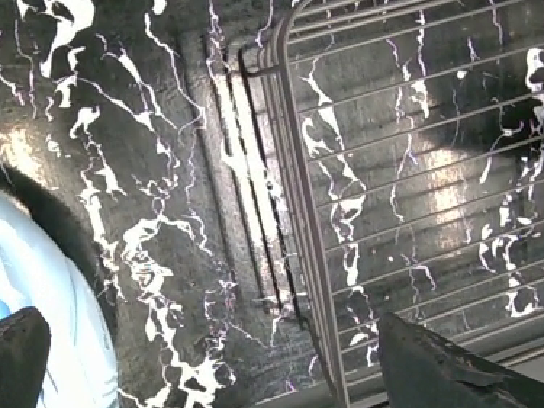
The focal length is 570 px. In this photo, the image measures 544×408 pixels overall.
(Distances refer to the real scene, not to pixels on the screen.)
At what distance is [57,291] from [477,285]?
1.026 feet

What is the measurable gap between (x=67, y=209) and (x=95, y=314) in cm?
7.4

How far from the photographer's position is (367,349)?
425 mm

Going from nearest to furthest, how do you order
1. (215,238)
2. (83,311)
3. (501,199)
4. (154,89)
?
(83,311)
(154,89)
(215,238)
(501,199)

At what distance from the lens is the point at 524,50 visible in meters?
0.404

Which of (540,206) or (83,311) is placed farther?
(540,206)

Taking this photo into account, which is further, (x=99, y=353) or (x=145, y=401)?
(x=145, y=401)

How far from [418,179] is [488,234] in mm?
76

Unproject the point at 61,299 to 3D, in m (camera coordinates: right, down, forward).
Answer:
(-0.106, 0.048, 0.275)

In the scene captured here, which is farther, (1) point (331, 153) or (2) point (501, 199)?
(2) point (501, 199)

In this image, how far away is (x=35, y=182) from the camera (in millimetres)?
329

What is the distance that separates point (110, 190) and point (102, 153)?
0.024 metres

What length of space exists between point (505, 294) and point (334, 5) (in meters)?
0.256

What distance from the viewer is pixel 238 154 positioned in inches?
14.27

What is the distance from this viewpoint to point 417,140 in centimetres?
39.7

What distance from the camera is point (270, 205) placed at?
37.6 centimetres

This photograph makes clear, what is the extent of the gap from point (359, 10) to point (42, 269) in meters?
0.244

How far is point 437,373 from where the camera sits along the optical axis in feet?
0.366

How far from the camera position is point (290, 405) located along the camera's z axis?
42.0cm

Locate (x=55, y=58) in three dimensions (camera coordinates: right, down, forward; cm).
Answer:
(-12.3, -8.2, 31.9)

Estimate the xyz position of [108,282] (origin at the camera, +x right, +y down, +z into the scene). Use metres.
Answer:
(-0.106, 0.051, 0.355)

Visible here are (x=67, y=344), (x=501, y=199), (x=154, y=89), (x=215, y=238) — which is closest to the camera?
(x=67, y=344)

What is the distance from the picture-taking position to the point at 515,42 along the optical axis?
40.2 cm
